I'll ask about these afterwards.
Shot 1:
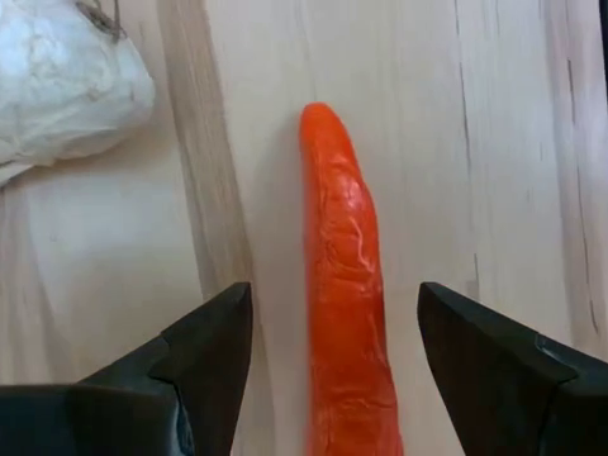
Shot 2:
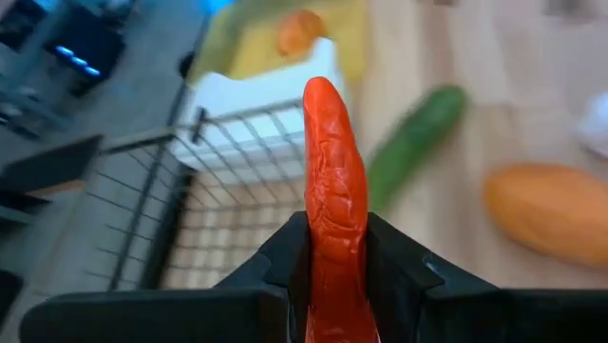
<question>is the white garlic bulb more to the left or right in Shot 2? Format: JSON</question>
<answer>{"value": "right"}</answer>
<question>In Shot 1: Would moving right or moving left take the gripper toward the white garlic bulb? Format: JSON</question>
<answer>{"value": "left"}</answer>
